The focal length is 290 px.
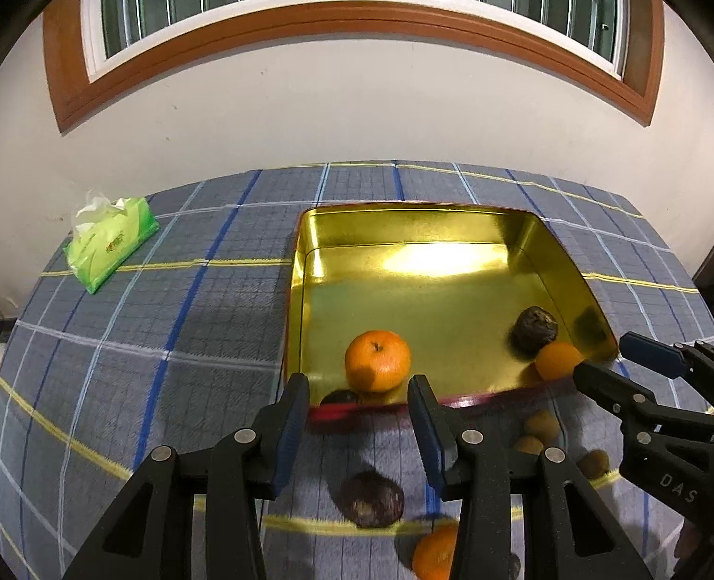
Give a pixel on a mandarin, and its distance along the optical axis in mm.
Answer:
(377, 360), 169 mm

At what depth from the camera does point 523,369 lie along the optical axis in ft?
0.637

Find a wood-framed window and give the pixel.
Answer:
(355,18)

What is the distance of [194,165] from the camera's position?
1.687 feet

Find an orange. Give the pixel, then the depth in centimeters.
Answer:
(557, 360), 16.6 centimeters

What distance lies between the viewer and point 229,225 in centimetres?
32.0

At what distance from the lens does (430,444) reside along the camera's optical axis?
0.075 m

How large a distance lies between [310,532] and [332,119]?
0.593 m

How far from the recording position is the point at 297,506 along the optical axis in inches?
5.34

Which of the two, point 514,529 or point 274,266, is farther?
point 274,266

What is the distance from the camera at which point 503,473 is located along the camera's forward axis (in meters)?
0.055

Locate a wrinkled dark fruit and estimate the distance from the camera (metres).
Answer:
(533, 328), 0.194 metres

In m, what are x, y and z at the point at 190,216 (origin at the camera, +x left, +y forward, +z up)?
(0.230, 0.343, 0.105)

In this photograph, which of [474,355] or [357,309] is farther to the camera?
[357,309]

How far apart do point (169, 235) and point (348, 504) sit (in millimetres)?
364

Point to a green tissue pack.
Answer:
[109,242]

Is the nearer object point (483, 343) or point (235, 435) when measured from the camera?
point (235, 435)

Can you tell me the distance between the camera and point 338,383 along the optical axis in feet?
0.629

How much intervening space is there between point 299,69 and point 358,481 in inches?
23.00

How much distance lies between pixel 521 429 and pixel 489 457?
14.0 centimetres

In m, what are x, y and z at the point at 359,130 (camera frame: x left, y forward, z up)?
(-0.006, 0.504, 0.312)

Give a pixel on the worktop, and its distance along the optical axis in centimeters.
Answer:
[121, 346], 20.7 centimeters

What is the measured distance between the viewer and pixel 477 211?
0.850 feet
